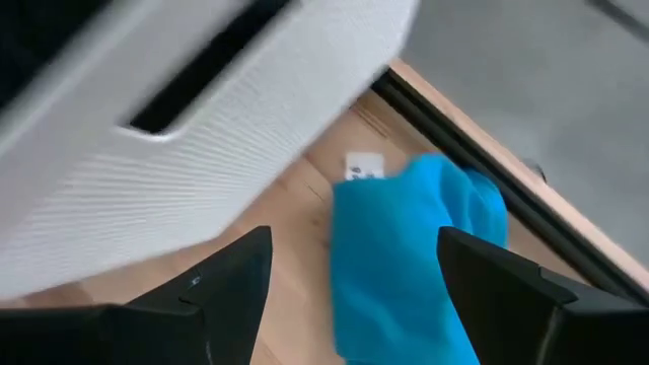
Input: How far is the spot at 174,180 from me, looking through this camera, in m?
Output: 0.150 m
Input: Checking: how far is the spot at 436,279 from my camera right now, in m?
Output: 0.229 m
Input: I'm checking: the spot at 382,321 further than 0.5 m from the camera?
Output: no
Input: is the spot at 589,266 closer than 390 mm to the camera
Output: yes
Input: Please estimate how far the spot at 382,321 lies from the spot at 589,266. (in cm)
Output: 18.6 cm
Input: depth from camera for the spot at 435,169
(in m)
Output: 0.269 m
